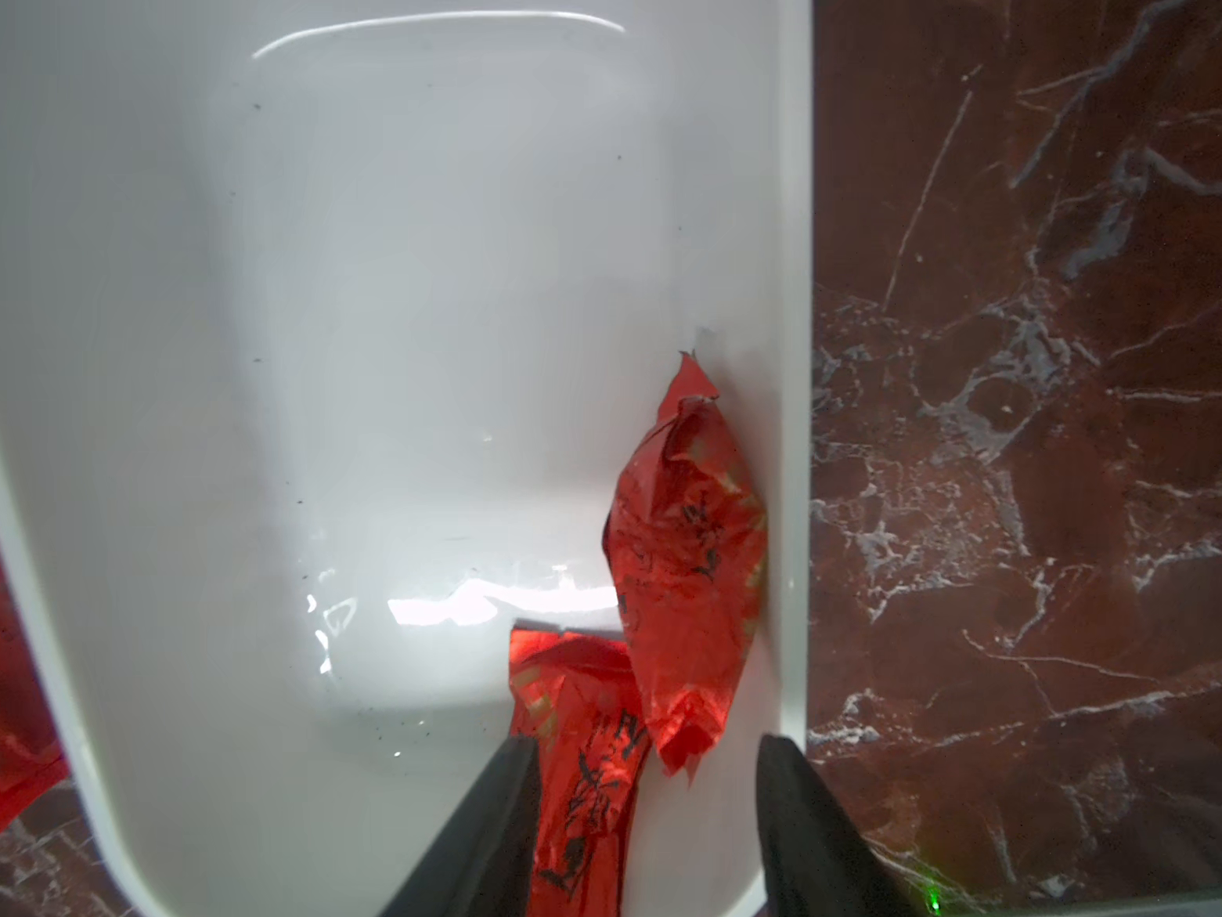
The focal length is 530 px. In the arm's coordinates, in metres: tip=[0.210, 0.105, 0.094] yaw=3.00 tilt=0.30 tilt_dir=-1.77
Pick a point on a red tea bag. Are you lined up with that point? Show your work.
Red tea bag: at (686, 523)
Where the gripper would land: (645, 655)
Error right in the image ≈ 0.008 m
Error up in the image ≈ 0.033 m
Image right, in the arm's axes = (cos(yaw), sin(yaw)) = (cos(3.00), sin(3.00)) = (-0.990, 0.141)
Image up, in the arm's axes = (-sin(yaw), cos(yaw)) = (-0.141, -0.990)
Move = error right × image right + error up × image up = 0.008 × (-0.990, 0.141) + 0.033 × (-0.141, -0.990) = (-0.013, -0.032) m
Target = tip + move = (0.210, 0.105) + (-0.013, -0.032) = (0.197, 0.073) m
Distance to move = √((-0.013)² + (-0.032)²) = 0.035 m
Lined up (within 0.02 m)? 0.035 ≥ 0.02, so no
